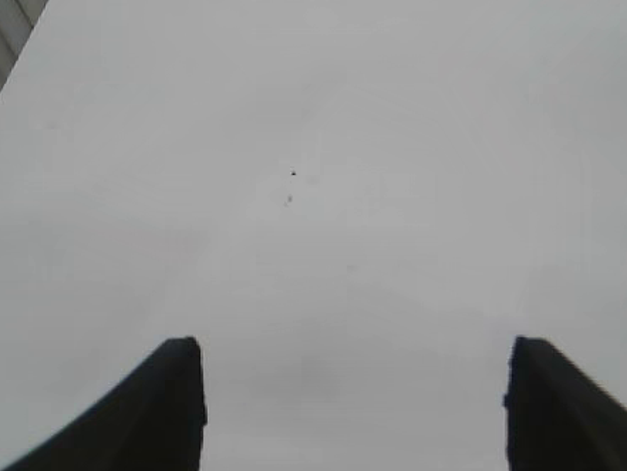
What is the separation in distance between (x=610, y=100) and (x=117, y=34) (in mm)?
329

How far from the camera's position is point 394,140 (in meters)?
0.44

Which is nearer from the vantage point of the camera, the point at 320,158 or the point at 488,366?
the point at 488,366

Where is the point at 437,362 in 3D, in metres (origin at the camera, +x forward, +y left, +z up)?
(0.357, -0.060, -0.062)

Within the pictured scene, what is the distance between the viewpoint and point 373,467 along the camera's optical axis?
330 millimetres

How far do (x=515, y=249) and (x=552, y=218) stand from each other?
31 mm

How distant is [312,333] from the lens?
1.214ft

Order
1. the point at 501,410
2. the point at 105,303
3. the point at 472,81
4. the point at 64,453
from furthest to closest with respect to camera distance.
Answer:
1. the point at 472,81
2. the point at 105,303
3. the point at 501,410
4. the point at 64,453

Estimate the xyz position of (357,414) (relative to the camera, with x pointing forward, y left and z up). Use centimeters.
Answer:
(34.5, -2.1, -8.4)

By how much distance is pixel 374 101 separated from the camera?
1.505 feet

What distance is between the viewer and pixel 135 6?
0.53 m

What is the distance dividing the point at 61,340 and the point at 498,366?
21.6cm

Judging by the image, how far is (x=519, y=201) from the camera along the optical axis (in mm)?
409

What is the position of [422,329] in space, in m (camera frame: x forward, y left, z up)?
(0.367, -0.055, -0.047)

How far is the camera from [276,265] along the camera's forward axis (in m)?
0.40

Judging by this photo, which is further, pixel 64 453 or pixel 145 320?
pixel 145 320

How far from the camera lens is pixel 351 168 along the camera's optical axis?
0.43 meters

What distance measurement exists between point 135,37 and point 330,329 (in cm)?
26.1

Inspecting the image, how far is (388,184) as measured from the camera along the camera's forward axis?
421mm

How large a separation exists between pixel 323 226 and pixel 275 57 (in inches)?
5.60

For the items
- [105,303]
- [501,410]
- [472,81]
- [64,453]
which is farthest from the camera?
[472,81]

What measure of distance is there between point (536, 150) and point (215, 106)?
0.20m

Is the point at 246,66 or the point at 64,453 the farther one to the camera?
the point at 246,66
